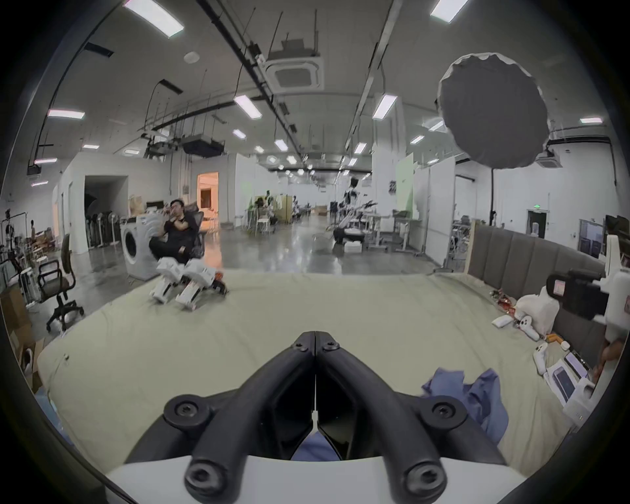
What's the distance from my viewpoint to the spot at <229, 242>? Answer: Approximately 4385 mm
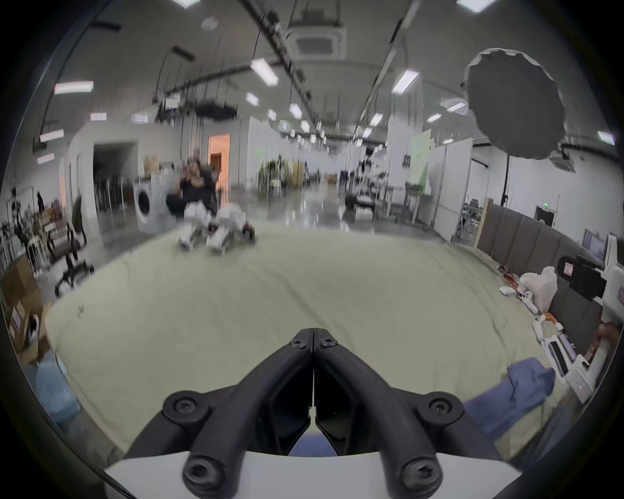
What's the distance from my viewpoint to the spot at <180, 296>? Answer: Approximately 386 mm
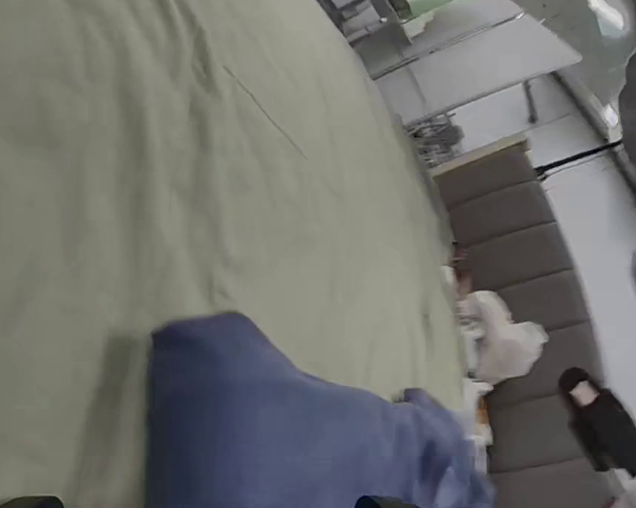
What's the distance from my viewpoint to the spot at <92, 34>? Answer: Approximately 159 mm
